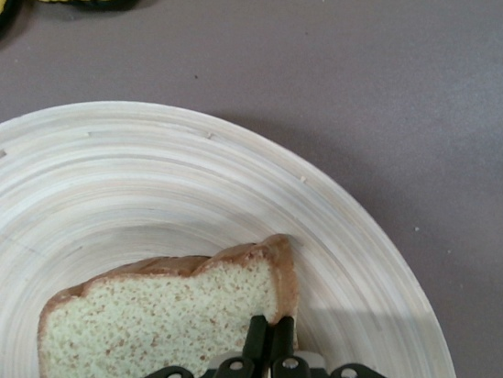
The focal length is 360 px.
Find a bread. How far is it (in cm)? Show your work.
Location: (149, 315)
Edges: (38, 358), (296, 280)
Size in pixels = √((296 - 38)² + (358 - 280)²) = 270 px
Physical size ≈ 13.0 cm
Depth = focal length × physical size / size in pixels = 360 × 13.0 / 270 = 17.3 cm
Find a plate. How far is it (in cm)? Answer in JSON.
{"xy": [111, 184], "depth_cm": 16.4}
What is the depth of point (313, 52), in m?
0.172
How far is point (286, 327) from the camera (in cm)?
14.7
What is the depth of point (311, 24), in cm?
17.1
